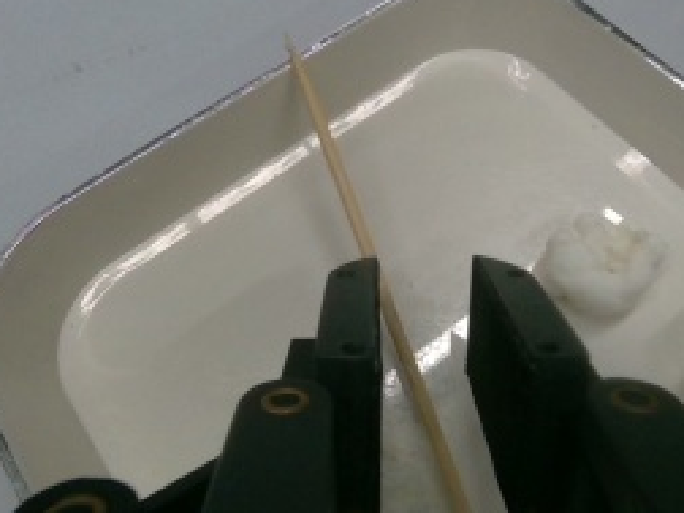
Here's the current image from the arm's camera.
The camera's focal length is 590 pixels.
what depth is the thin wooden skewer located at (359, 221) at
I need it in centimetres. 13.4cm.
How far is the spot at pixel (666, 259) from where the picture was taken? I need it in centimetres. 12.5cm.
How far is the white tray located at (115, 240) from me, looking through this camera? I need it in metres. 0.131m.
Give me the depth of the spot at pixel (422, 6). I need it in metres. 0.144m.
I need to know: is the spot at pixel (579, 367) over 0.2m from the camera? Nope.
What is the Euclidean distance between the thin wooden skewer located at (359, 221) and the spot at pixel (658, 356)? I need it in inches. 2.7in.
